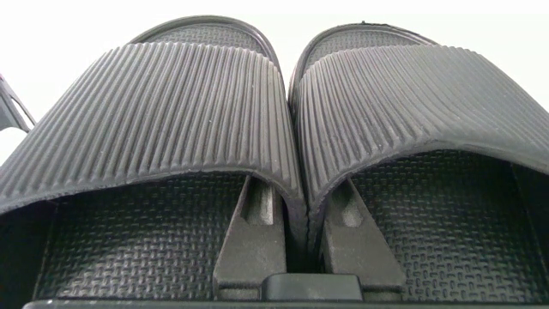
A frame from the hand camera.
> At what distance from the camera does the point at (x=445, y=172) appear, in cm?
The depth is 10.1cm.
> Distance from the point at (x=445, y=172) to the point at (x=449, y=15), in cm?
Somewhere around 34.0cm.
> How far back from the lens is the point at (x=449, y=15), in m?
0.345m from the camera.
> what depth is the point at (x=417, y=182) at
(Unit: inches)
4.0in, roughly.
